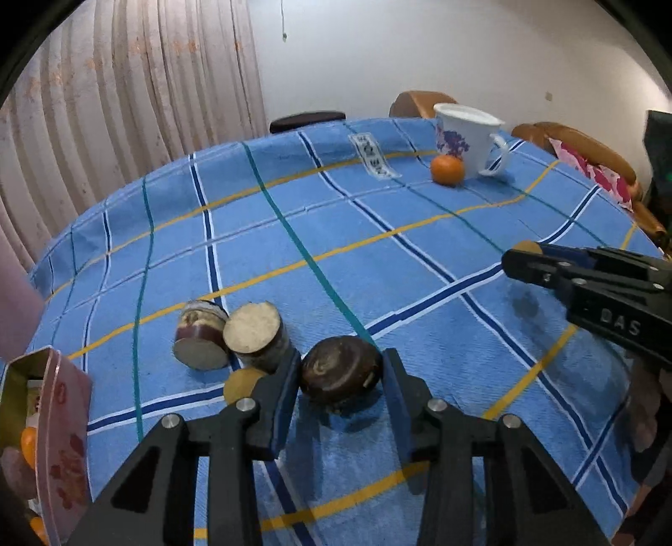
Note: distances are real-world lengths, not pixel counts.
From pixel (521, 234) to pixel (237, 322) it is 272 mm.
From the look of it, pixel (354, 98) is 1912 mm from the camera.
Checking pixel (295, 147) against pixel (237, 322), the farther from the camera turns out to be pixel (295, 147).
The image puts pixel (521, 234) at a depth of 217 mm.
